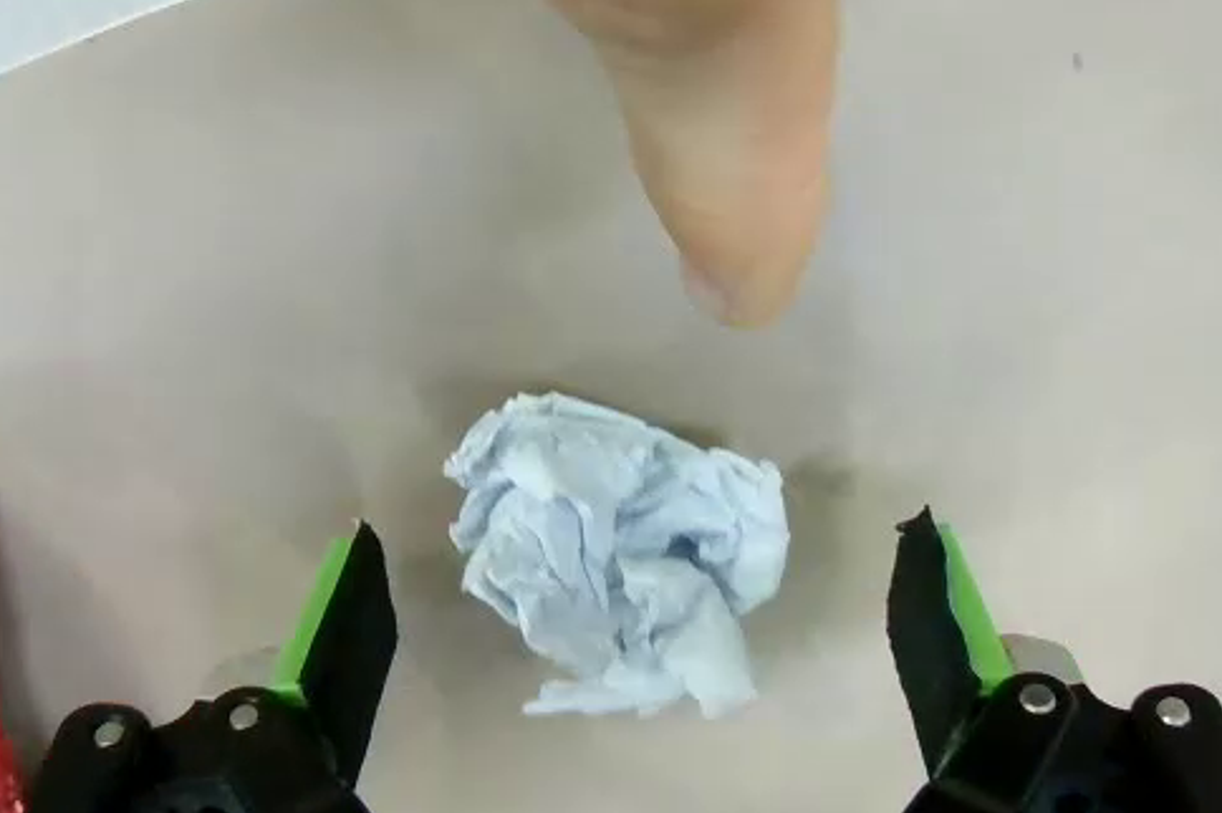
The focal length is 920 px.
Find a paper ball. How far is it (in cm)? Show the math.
Pixel: (619, 551)
Edges: (460, 552), (788, 552)
Size in the image = 788 − 460 = 328 px
Physical size ≈ 5.3 cm
Depth = focal length × physical size ÷ size in the image = 920 × 5.3 ÷ 328 = 14.9 cm
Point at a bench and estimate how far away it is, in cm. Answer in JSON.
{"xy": [1109, 195], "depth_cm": 15.7}
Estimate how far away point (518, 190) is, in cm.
14.7
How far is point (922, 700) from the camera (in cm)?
11.4
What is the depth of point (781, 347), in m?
0.155
